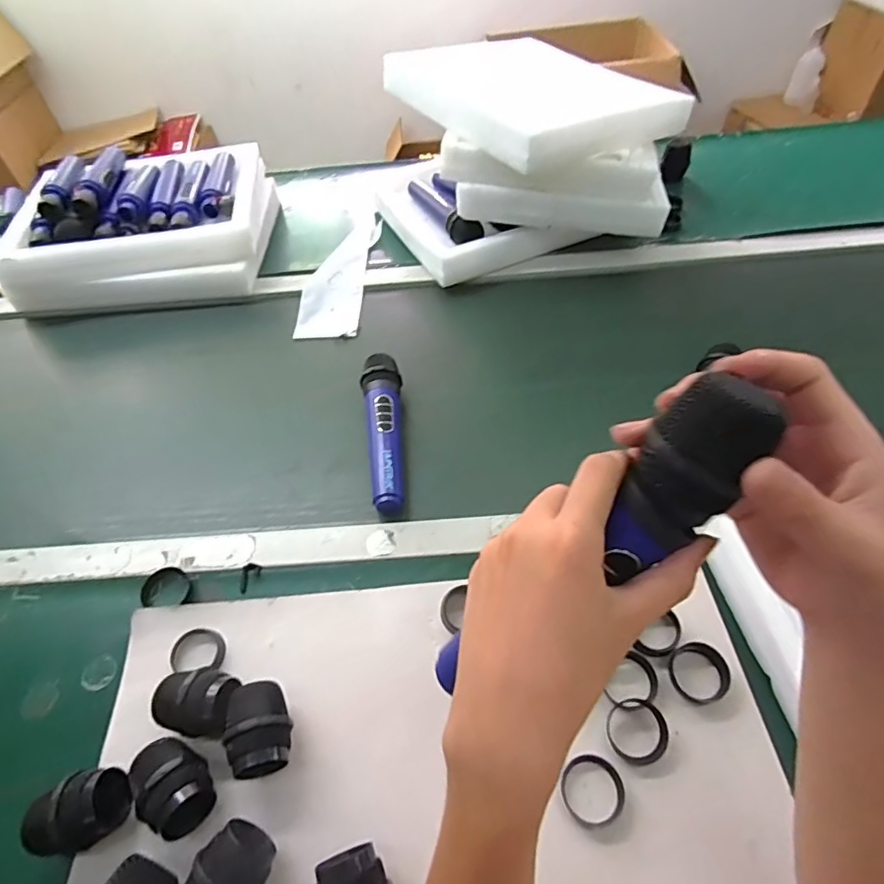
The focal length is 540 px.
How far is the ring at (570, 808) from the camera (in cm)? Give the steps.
Edge pixels: (592, 754), (592, 829)
Actual span across the line of sight ≈ 5.4 cm
Span in the image = 829 - 754 = 75 px
Depth = focal length · actual span / span in the image = 540 · 5.4 / 75 = 38.9 cm
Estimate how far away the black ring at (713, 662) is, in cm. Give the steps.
Edge pixels: (699, 641), (699, 706)
Actual span across the line of sight ≈ 5.1 cm
Span in the image = 706 - 641 = 65 px
Depth = focal length · actual span / span in the image = 540 · 5.1 / 65 = 42.4 cm
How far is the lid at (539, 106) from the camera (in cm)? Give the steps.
Edge pixels: (387, 55), (644, 145)
Actual span across the line of sight ≈ 39.1 cm
Span in the image = √((644 - 387)² + (145 - 55)²) = 272 px
Depth = focal length · actual span / span in the image = 540 · 39.1 / 272 = 77.6 cm
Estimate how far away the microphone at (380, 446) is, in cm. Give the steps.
Edge pixels: (379, 353), (386, 519)
Actual span across the line of sight ≈ 18.1 cm
Span in the image = √((386 - 379)² + (519 - 353)²) = 166 px
Depth = focal length · actual span / span in the image = 540 · 18.1 / 166 = 58.9 cm
